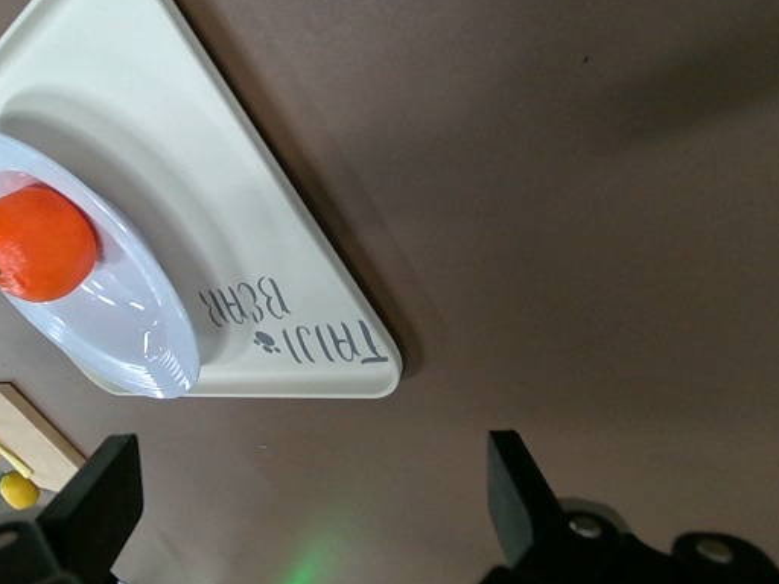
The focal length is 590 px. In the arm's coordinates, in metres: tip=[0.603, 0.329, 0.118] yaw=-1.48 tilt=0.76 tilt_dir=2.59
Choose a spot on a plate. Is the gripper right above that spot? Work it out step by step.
Plate: pixel (124, 323)
Going straight down, the gripper lands at: (469, 209)
Gap right in the image ≈ -0.243 m
Gap up in the image ≈ -0.191 m
Image right, in the arm's axes = (cos(yaw), sin(yaw)) = (cos(-1.48), sin(-1.48)) = (0.091, -0.996)
Image up, in the arm's axes = (-sin(yaw), cos(yaw)) = (0.996, 0.091)
Move = gap right × image right + gap up × image up = -0.243 × (0.091, -0.996) + (-0.191) × (0.996, 0.091) = (-0.212, 0.225) m
Target = tip + move = (0.603, 0.329) + (-0.212, 0.225) = (0.391, 0.554) m
Length of the move = √((-0.212)² + 0.225²) = 0.309 m
Lined up (within 0.02 m)? 0.309 ≥ 0.02, so no
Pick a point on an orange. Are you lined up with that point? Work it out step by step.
Orange: pixel (32, 239)
Going straight down, the gripper lands at: (469, 209)
Gap right in the image ≈ -0.250 m
Gap up in the image ≈ -0.084 m
Image right, in the arm's axes = (cos(yaw), sin(yaw)) = (cos(-1.48), sin(-1.48)) = (0.091, -0.996)
Image up, in the arm's axes = (-sin(yaw), cos(yaw)) = (0.996, 0.091)
Move = gap right × image right + gap up × image up = -0.250 × (0.091, -0.996) + (-0.084) × (0.996, 0.091) = (-0.106, 0.241) m
Target = tip + move = (0.603, 0.329) + (-0.106, 0.241) = (0.497, 0.570) m
Length of the move = √((-0.106)² + 0.241²) = 0.263 m
Lined up (within 0.02 m)? 0.263 ≥ 0.02, so no
